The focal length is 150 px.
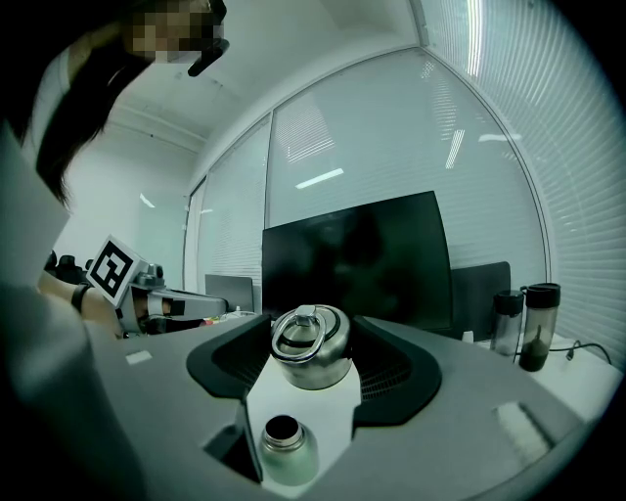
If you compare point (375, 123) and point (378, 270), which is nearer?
point (378, 270)

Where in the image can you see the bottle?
(285, 449)

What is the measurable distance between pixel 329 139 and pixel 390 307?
791mm

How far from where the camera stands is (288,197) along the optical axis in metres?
0.766

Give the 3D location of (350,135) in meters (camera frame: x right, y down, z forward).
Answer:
(0.180, -0.529, 0.603)

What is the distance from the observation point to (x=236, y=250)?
97.4 centimetres

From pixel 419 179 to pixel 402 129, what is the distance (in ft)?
0.842

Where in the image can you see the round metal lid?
(310, 348)

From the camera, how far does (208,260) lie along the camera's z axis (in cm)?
123.9

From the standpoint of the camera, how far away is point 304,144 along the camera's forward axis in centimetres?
75.3

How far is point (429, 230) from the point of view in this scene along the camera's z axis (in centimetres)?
30.4

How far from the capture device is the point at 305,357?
0.065 meters

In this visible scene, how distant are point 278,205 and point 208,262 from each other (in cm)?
99.5

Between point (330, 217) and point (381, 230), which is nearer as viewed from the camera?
point (381, 230)

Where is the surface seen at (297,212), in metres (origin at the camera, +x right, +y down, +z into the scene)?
(-0.077, -0.160, 0.719)

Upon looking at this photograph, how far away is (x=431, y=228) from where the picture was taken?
0.303m

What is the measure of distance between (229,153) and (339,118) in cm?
133.8

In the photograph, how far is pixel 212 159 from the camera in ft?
5.254

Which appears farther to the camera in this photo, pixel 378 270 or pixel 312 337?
pixel 378 270
